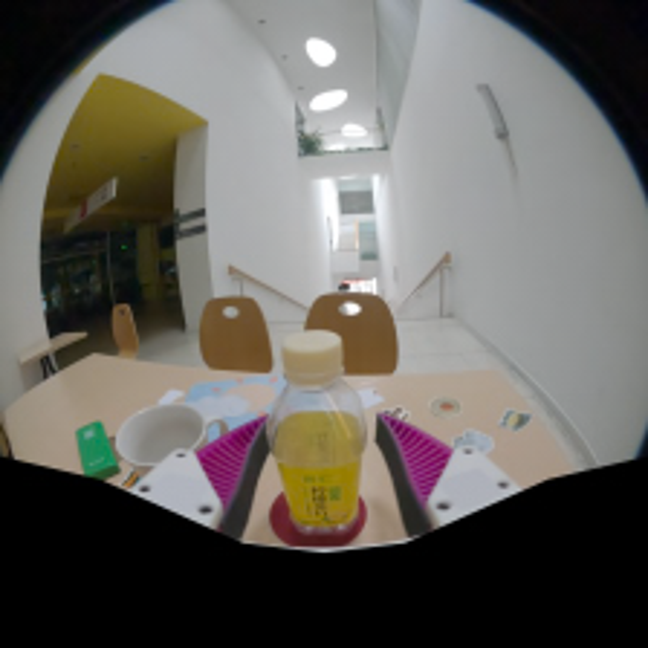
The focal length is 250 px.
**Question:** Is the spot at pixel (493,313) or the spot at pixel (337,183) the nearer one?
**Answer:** the spot at pixel (493,313)

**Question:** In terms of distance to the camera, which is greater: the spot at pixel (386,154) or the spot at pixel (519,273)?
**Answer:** the spot at pixel (386,154)

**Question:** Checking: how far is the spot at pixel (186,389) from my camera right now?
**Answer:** 0.42m

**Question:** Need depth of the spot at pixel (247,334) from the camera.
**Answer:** 1.01m

